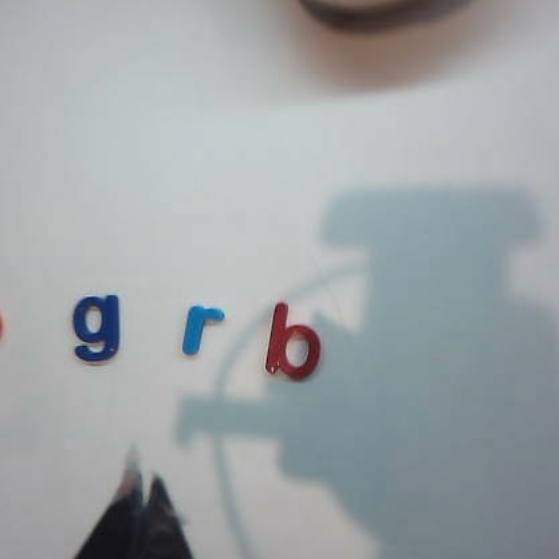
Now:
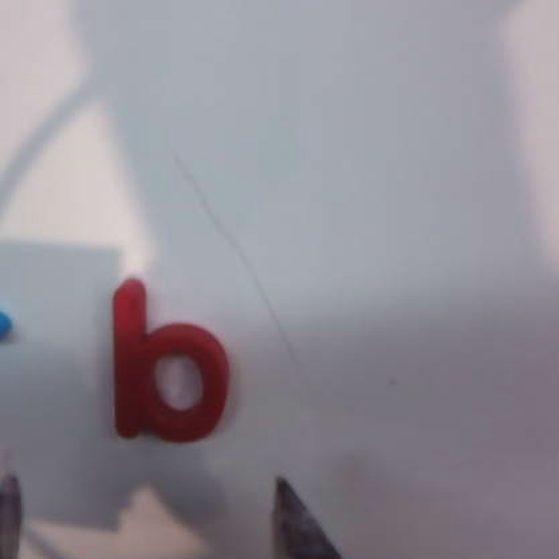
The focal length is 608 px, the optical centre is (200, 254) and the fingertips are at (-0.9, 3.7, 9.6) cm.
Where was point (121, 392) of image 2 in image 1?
[270, 350]
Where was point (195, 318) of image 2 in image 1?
[308, 324]
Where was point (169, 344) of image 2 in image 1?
[296, 332]
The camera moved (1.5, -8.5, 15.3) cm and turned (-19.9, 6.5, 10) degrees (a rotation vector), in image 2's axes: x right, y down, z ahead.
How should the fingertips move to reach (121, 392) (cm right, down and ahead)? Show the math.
Same point in image 1: (270, 350)
Lens distortion: small
Corrected for the turn = (270, 350) rotated by (19.9, -6.5, -10) degrees = (198, 130)
Parallax in y = 130 - 392 = -262 px
Pixels from centre = 130 - 254 = -124 px
Depth = (focal length * move down - pixels from centre * move ahead) / parallax = (608 * (-8.5) - (-124) * 15.3) / (-262) = (-5168 - (-1897.2)) / (-262) = -3270.8 / (-262) = 12.5 cm
Right of the camera = (x - centre x) * depth / focal length = (121 - 200) * 12.5 / 608 = -1.6 cm
Down from the camera = (y - centre y) * depth / focal length = (392 - 254) * 12.5 / 608 = 2.8 cm
From the fingertips = (right, down, depth) - fingertips = (-1.6, 2.8, 12.5) - (-0.9, 3.7, 9.6) = (-0.7, -0.9, 2.9) cm
Between the fingers? no
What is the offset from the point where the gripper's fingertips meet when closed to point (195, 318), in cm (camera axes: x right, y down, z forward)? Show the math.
Same point in image 1: (308, 324)
Lens distortion: small
Corrected for the turn = (308, 324) rotated by (19.9, -6.5, -10) degrees = (231, 97)
Parallax in y = 97 - 318 = -221 px
Pixels from centre = 97 - 254 = -157 px
Depth = (focal length * move down - pixels from centre * move ahead) / parallax = (608 * (-8.5) - (-157) * 15.3) / (-221) = (-5168 - (-2402.1)) / (-221) = -2765.9 / (-221) = 12.5 cm
Right of the camera = (x - centre x) * depth / focal length = (195 - 200) * 12.5 / 608 = -0.1 cm
Down from the camera = (y - centre y) * depth / focal length = (318 - 254) * 12.5 / 608 = 1.3 cm
From the fingertips = (right, down, depth) - fingertips = (-0.1, 1.3, 12.5) - (-0.9, 3.7, 9.6) = (0.8, -2.4, 2.9) cm
Between the fingers? no
